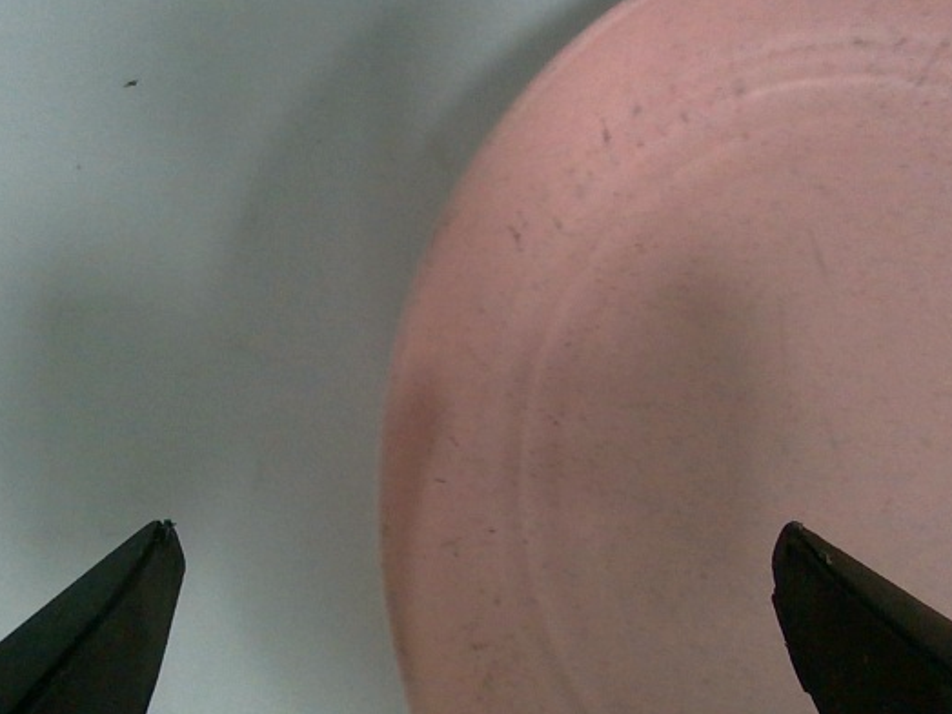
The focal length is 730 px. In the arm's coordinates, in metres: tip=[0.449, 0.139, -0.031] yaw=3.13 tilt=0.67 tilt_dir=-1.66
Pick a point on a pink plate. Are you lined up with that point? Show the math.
Pink plate: at (727, 385)
Where the gripper would land if lowered vertically: (433, 517)
Gap right in the picture ≈ 0.065 m
Gap up in the picture ≈ 0.028 m
Picture right, in the arm's axes = (cos(yaw), sin(yaw)) = (cos(3.13), sin(3.13)) = (-1.000, 0.012)
Picture up, in the arm's axes = (-sin(yaw), cos(yaw)) = (-0.012, -1.000)
Move = gap right * picture right + gap up * picture up = 0.065 * (-1.000, 0.012) + 0.028 * (-0.012, -1.000) = (-0.065, -0.027) m
Goal = tip + move = (0.449, 0.139) + (-0.065, -0.027) = (0.384, 0.112) m
Distance to move = sqrt((-0.065)^2 + (-0.027)^2) = 0.070 m
Lined up (within 0.02 m)? 0.070 >= 0.02, so no
